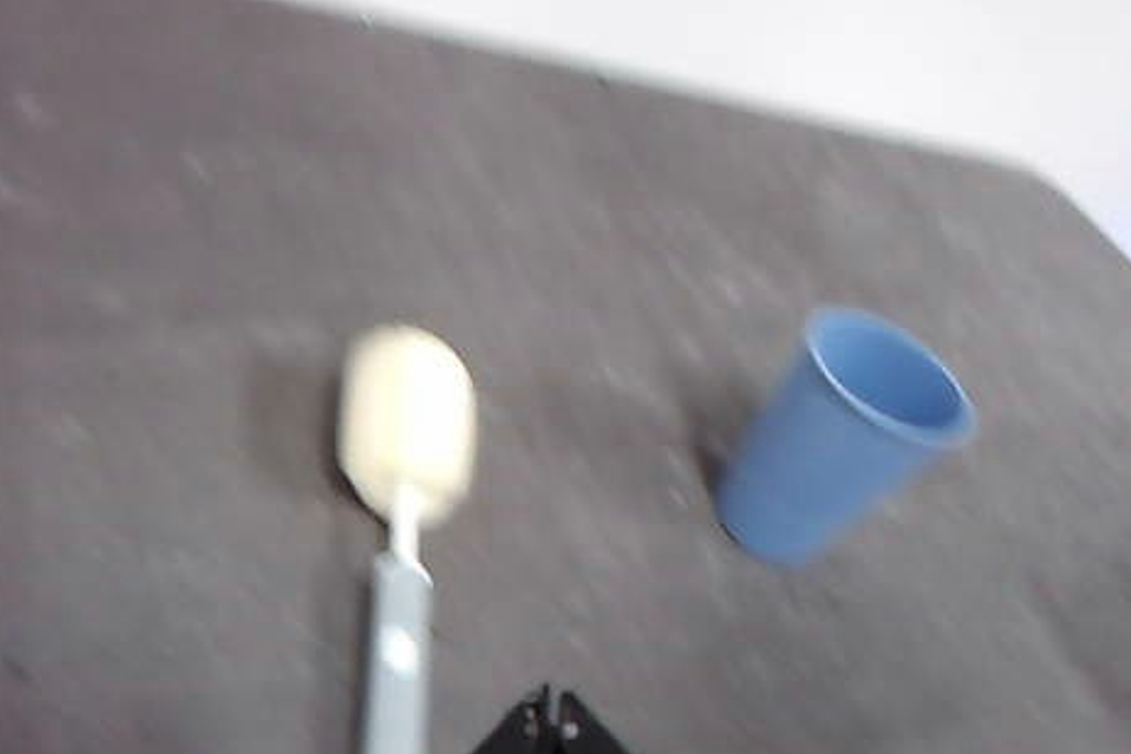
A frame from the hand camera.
If this photo were turned upside down, which would then appear lower in it: the cup located at (843, 432) or the brush located at (402, 559)?
Answer:
the cup
Which is nearer to bumping into the top border of the picture: the cup located at (843, 432) or the brush located at (402, 559)?
Answer:
the cup
Which way, left or right in the image, would the brush located at (402, 559) be shoved if the cup located at (843, 432) were pushed straight into it?
Answer:
left
Someone told to hand over the left one of the cup located at (843, 432) and the brush located at (402, 559), as seen in this photo, gives the cup located at (843, 432). Was that wrong?
Answer:
yes
